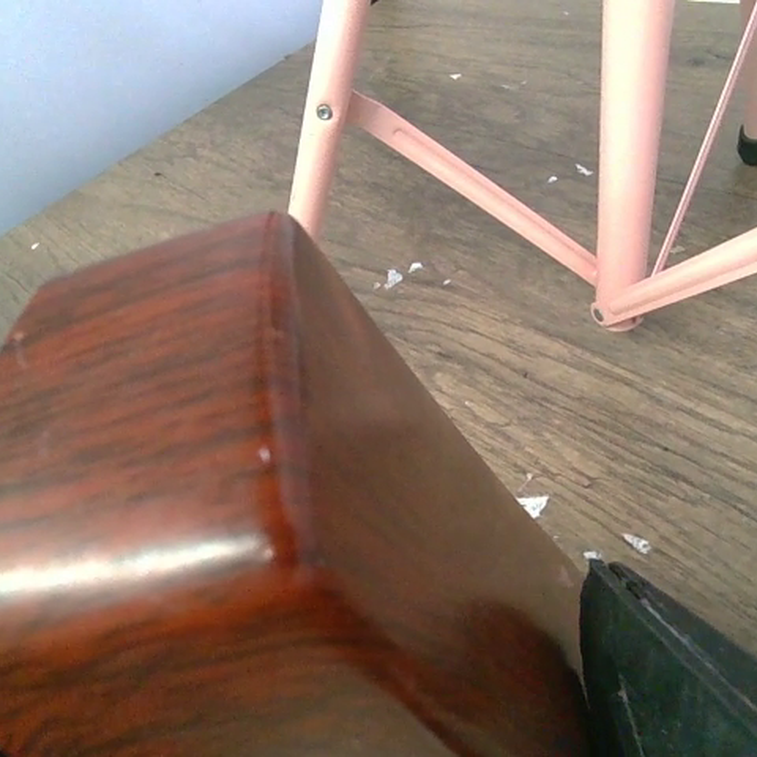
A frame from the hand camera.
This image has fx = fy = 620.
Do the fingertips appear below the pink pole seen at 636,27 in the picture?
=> Yes.
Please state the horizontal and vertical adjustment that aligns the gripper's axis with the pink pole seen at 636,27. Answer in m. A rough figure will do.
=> Move the gripper 0.07 m right and 0.09 m up.
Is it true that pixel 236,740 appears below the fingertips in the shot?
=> Yes.
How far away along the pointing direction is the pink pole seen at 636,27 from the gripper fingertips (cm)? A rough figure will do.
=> 13 cm.
